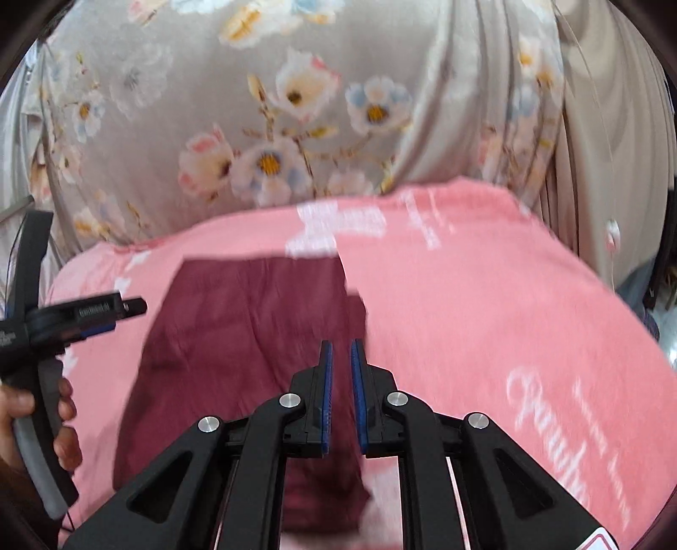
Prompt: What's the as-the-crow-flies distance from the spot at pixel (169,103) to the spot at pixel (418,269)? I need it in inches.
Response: About 27.2 inches.

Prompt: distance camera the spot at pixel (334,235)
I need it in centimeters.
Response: About 55.3 centimeters.

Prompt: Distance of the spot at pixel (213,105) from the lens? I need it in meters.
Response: About 0.469 meters.

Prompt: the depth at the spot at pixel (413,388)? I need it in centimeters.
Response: About 24.9 centimeters.

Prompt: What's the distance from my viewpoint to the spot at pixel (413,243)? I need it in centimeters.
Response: About 49.8 centimeters.

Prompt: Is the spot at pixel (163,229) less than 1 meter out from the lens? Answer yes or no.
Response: Yes.

